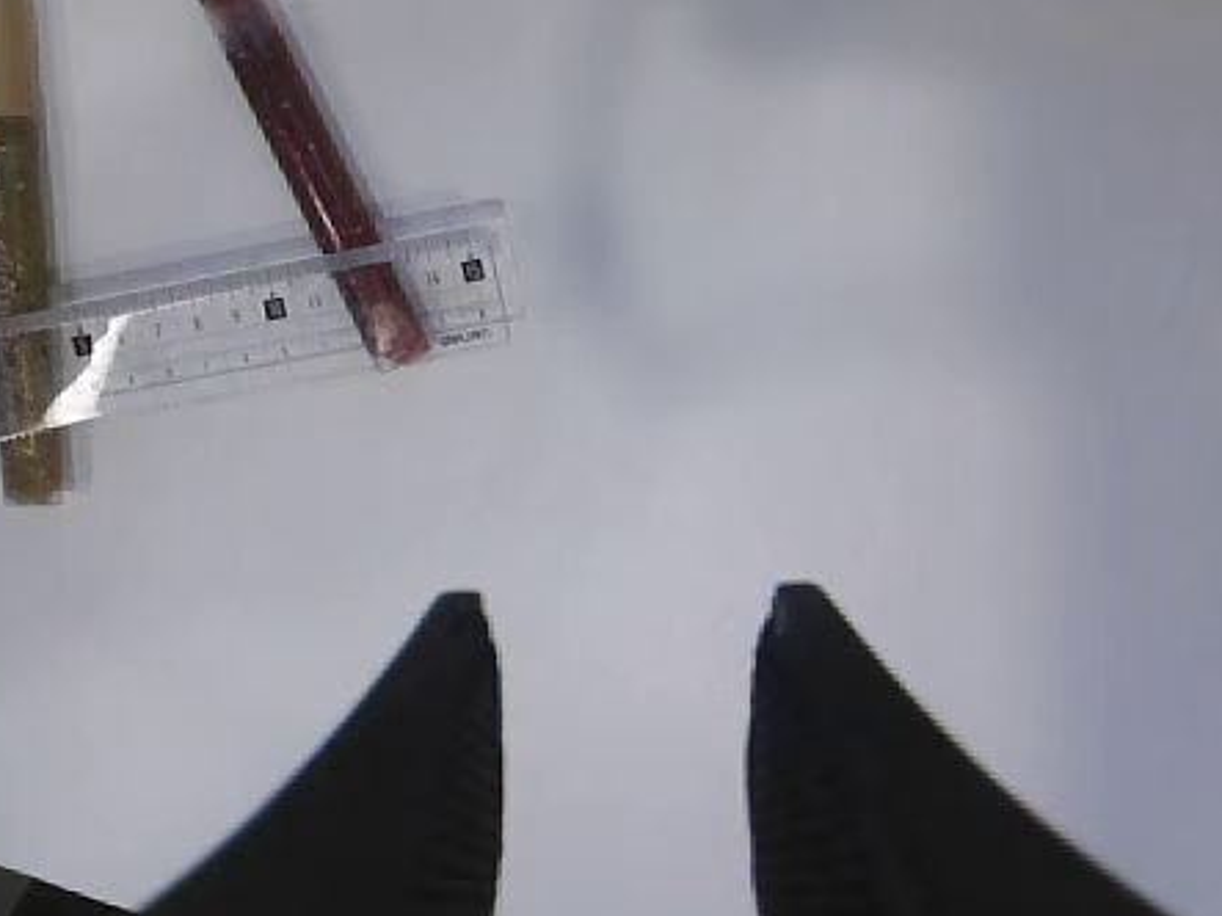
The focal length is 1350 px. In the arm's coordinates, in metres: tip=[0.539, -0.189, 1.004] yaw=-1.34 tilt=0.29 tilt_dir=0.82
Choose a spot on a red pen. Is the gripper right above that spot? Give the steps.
Red pen: pixel (252, 37)
Where the gripper would land: (737, 289)
Gap right in the picture ≈ -0.117 m
Gap up in the picture ≈ 0.059 m
Picture right, in the arm's axes = (cos(yaw), sin(yaw)) = (cos(-1.34), sin(-1.34)) = (0.229, -0.973)
Picture up, in the arm's axes = (-sin(yaw), cos(yaw)) = (0.973, 0.229)
Move = gap right × picture right + gap up × picture up = -0.117 × (0.229, -0.973) + 0.059 × (0.973, 0.229) = (0.031, 0.127) m
Target = tip + move = (0.539, -0.189) + (0.031, 0.127) = (0.570, -0.062) m
Distance to move = √(0.031² + 0.127²) = 0.131 m
Lined up (within 0.02 m)? 0.131 ≥ 0.02, so no
